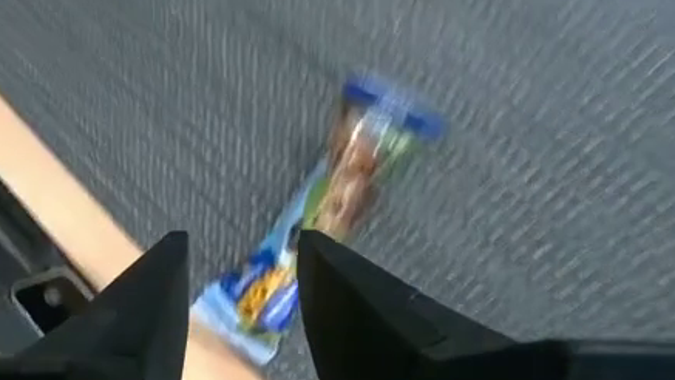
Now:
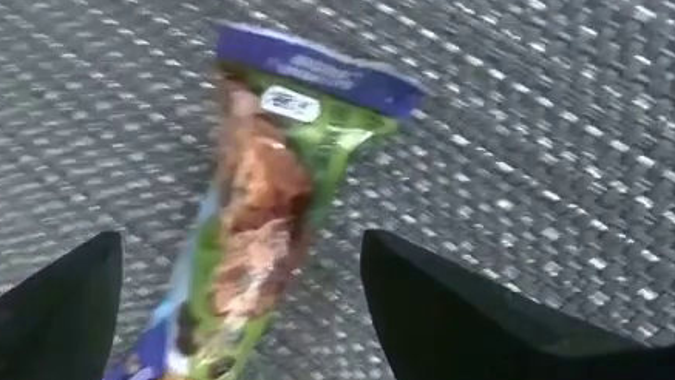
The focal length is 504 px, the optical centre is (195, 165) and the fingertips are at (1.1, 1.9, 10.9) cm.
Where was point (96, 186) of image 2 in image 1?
[226, 151]
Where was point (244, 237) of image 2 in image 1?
[342, 185]
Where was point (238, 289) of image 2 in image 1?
[332, 215]
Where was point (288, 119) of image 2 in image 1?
[374, 129]
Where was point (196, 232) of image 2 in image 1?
[313, 178]
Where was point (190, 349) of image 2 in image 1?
[294, 249]
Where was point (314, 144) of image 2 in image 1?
[385, 144]
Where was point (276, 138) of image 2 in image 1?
[366, 137]
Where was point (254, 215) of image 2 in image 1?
[348, 174]
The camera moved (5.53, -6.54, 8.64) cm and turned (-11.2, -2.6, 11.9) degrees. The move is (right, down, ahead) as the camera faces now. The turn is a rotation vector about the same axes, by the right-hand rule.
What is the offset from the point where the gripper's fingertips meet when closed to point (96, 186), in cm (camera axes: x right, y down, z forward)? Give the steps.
In image 1: (226, 151)
Lens distortion: small
Corrected for the turn = (226, 151) rotated by (11.2, 2.6, -11.9) degrees = (236, 42)
Parallax in y = 42 - 186 = -144 px
Pixels from centre = 42 - 165 = -123 px
Depth = (focal length × move down - pixels from centre × move ahead) / parallax = (504 × (-6.54) - (-123) × 8.64) / (-144) = (-3296.16 - (-1062.72)) / (-144) = -2233.44 / (-144) = 15.5 cm
Right of the camera = (x - centre x) × depth / focal length = (96 - 195) × 15.5 / 504 = -3.0 cm
Down from the camera = (y - centre y) × depth / focal length = (186 - 165) × 15.5 / 504 = 0.6 cm
Offset = (right, down, depth) - fingertips = (-3.0, 0.6, 15.5) - (1.1, 1.9, 10.9) = (-4.1, -1.3, 4.6) cm
Between the fingers? no
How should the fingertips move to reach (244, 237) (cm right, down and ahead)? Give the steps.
In image 1: (342, 185)
Lens distortion: small
Corrected for the turn = (342, 185) rotated by (11.2, 2.6, -11.9) degrees = (360, 52)
Parallax in y = 52 - 237 = -185 px
Pixels from centre = 52 - 165 = -113 px
Depth = (focal length × move down - pixels from centre × move ahead) / parallax = (504 × (-6.54) - (-113) × 8.64) / (-185) = (-3296.16 - (-976.32)) / (-185) = -2319.84 / (-185) = 12.5 cm
Right of the camera = (x - centre x) × depth / focal length = (244 - 195) × 12.5 / 504 = 1.2 cm
Down from the camera = (y - centre y) × depth / focal length = (237 - 165) × 12.5 / 504 = 1.8 cm
Offset = (right, down, depth) - fingertips = (1.2, 1.8, 12.5) - (1.1, 1.9, 10.9) = (0.1, -0.1, 1.6) cm
Between the fingers? no
